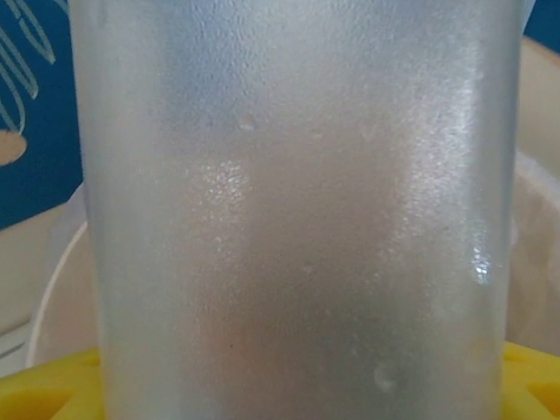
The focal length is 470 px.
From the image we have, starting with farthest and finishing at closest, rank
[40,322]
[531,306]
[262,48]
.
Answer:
[531,306]
[40,322]
[262,48]

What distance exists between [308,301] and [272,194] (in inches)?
0.55

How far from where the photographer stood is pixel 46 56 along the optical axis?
1.180 feet

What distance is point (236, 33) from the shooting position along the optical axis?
5.5cm

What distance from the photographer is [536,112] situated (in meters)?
0.661

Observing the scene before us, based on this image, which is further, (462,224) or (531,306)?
(531,306)

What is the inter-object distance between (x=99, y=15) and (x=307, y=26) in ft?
0.089

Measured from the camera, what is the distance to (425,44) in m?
0.055

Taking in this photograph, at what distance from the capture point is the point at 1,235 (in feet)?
1.488

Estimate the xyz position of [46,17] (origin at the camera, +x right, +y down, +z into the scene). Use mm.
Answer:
(-174, -144, 341)

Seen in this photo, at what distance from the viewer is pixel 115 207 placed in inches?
2.43

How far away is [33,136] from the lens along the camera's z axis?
0.402 meters

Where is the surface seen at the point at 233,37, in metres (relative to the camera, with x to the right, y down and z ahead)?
(-0.006, -0.021, 0.055)

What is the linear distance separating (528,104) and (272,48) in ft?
2.388

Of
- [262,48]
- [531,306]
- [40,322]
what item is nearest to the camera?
[262,48]

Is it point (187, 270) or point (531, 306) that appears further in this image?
point (531, 306)

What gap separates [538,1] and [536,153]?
22.6 centimetres

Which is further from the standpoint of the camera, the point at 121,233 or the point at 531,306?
the point at 531,306

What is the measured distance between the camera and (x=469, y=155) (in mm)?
59

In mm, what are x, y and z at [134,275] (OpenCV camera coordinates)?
(-19, 8, 62)

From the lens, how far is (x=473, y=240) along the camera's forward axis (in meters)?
0.061

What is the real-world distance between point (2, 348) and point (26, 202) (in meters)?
0.185

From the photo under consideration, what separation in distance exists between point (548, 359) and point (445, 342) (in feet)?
0.095
